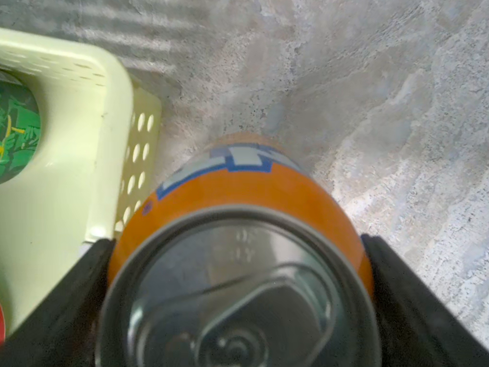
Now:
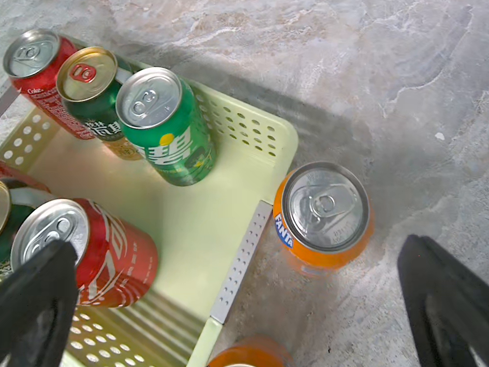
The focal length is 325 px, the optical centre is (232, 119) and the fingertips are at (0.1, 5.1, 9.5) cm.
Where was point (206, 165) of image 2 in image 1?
[16, 146]
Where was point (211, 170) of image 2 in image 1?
[38, 144]
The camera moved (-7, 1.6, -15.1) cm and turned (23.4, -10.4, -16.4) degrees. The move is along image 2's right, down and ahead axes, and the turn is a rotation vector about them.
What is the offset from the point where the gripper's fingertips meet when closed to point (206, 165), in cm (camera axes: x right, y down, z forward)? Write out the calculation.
Same point in image 1: (16, 146)
Lens distortion: small
With the camera's turn undone = (16, 146) rotated by (-23.4, 10.4, 16.4) degrees = (62, 224)
Parallax in x = 62 - 206 = -144 px
Pixels from centre = 62 - 232 = -170 px
Depth = (focal length * move right - pixels from centre * move ahead) / parallax = (325 * (-7) - (-170) * (-15.1)) / (-144) = (-2275 - 2567) / (-144) = -4842 / (-144) = 33.6 cm
Right of the camera: about -2.7 cm
Down from the camera: about 4.4 cm
From the fingertips = (right, down, depth) - fingertips = (-2.7, 4.4, 33.6) - (0.1, 5.1, 9.5) = (-2.8, -0.7, 24.1) cm
If I closed now, would that point be between the fingertips? no
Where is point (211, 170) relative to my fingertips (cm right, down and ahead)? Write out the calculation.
Same point in image 1: (38, 144)
Lens distortion: small
With the camera's turn undone = (38, 144) rotated by (-23.4, 10.4, 16.4) degrees = (81, 229)
Parallax in x = 81 - 211 = -130 px
Pixels from centre = 81 - 232 = -151 px
Depth = (focal length * move right - pixels from centre * move ahead) / parallax = (325 * (-7) - (-151) * (-15.1)) / (-130) = (-2275 - 2280.1) / (-130) = -4555.1 / (-130) = 35.0 cm
Right of the camera: about -2.3 cm
Down from the camera: about 5.1 cm
From the fingertips = (right, down, depth) - fingertips = (-2.3, 5.1, 35.0) - (0.1, 5.1, 9.5) = (-2.4, 0.0, 25.5) cm
If I closed now, would that point be between the fingertips? no
